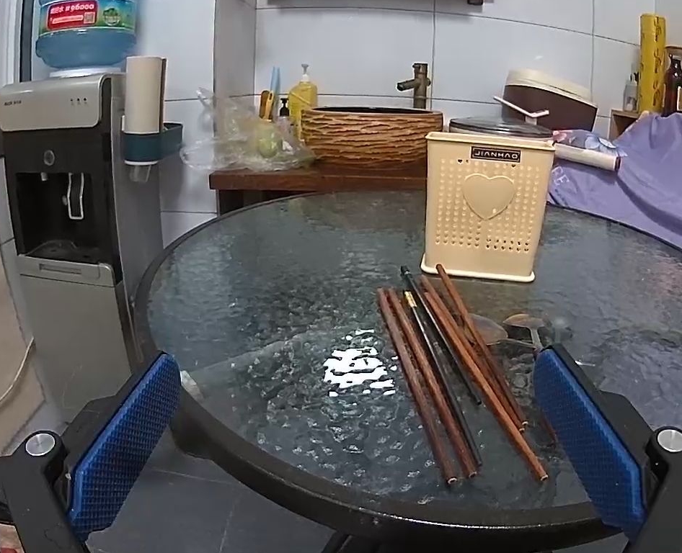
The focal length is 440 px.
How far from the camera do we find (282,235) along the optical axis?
0.621 meters

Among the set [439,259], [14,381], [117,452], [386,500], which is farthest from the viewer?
[14,381]

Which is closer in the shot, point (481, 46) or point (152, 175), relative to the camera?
point (152, 175)

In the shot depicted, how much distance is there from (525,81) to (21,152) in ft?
4.427

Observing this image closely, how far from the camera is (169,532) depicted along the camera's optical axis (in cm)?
83.9

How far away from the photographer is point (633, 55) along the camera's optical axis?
3.978 ft

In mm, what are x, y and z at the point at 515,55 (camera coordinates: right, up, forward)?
(587, 731, 1265)

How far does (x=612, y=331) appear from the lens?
0.373 metres

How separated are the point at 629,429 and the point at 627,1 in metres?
1.764

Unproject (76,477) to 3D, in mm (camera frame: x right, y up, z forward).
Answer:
(-51, -40, 68)

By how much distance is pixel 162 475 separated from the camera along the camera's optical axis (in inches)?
39.09

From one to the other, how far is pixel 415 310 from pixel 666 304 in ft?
0.996

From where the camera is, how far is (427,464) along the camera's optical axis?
0.805 feet

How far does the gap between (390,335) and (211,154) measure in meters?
0.791

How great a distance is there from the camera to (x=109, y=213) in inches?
33.75

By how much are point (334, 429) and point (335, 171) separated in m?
0.845

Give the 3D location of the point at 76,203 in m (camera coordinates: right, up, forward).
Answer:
(-0.595, 0.146, 0.855)

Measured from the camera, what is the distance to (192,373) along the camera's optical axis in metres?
0.324

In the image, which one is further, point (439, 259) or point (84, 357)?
point (84, 357)

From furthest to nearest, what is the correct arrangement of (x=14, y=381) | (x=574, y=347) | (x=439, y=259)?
(x=14, y=381), (x=439, y=259), (x=574, y=347)

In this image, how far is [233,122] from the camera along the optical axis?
1.029 m

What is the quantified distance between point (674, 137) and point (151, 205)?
145.3cm

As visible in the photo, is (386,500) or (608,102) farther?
(608,102)
